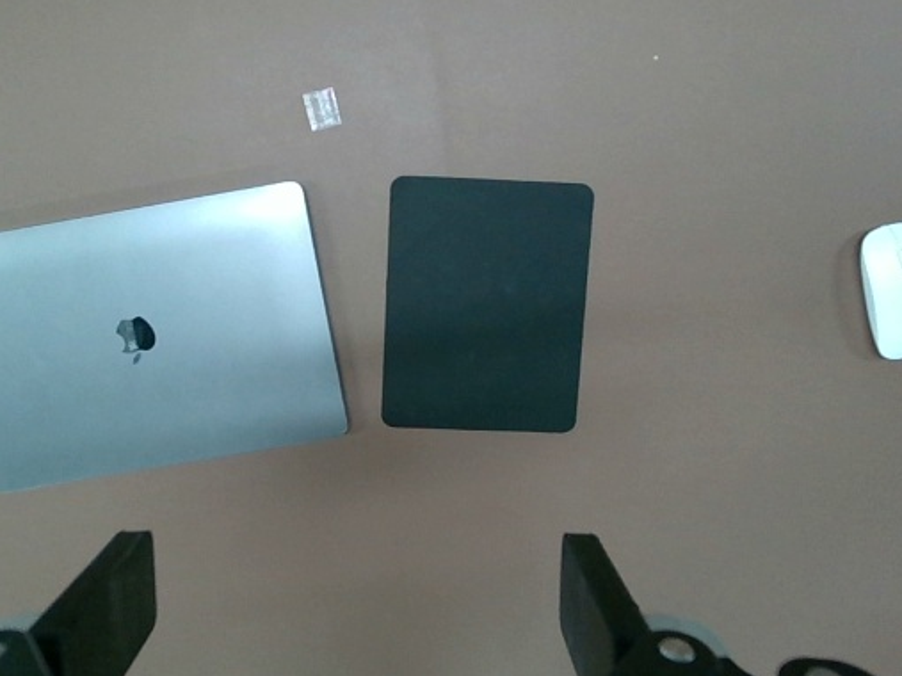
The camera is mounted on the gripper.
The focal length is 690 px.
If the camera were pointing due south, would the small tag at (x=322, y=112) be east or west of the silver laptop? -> west
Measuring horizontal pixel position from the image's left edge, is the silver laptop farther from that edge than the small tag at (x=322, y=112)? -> no
